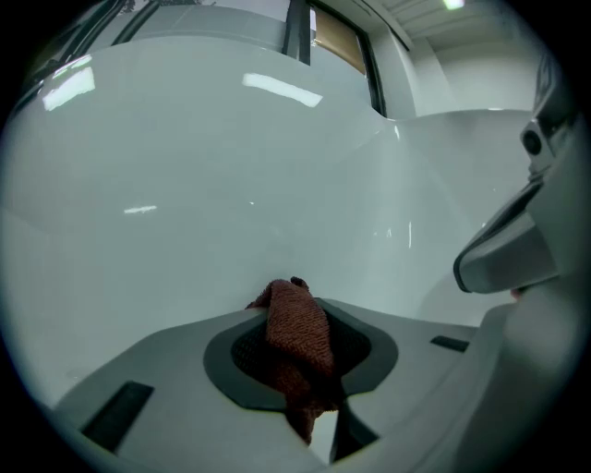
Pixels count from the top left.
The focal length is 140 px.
What's the range from the camera to the point at (409, 171) in mm? Answer: 205 millimetres
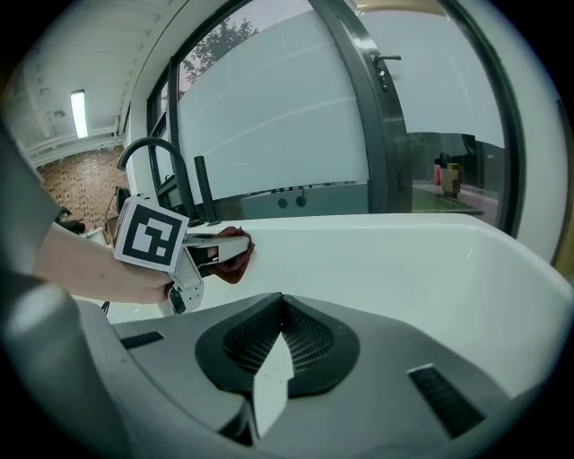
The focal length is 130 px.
What's the range from the camera to the cloth near (236, 272) in mm? Answer: 231 millimetres
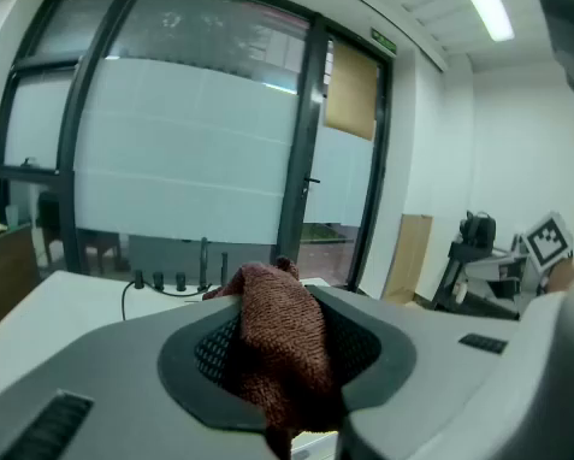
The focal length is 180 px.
What's the range from the camera to the cloth near (280, 343) in mm? Answer: 67 millimetres
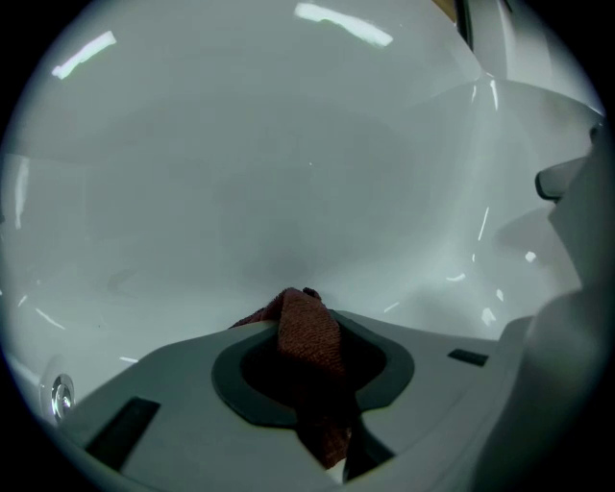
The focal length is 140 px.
What's the range from the camera to the point at (386, 338) in mm? Answer: 59 millimetres
